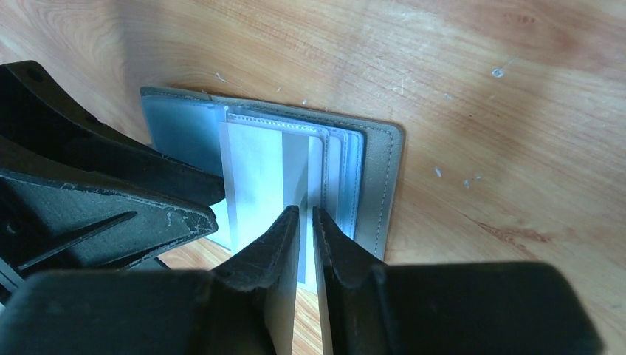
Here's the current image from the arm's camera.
Input: In the actual world, point x=460, y=325 is how far from point x=212, y=152?
Output: 6.4in
Input: Of the two, point x=212, y=152 and point x=512, y=222, which is closest to the camera?
Output: Point x=512, y=222
Input: Find the depth of point x=336, y=60.
Output: 5.0in
Input: Is point x=119, y=83 further away from the camera than point x=460, y=325? Write 1 for yes and 0 for no.
Output: 1
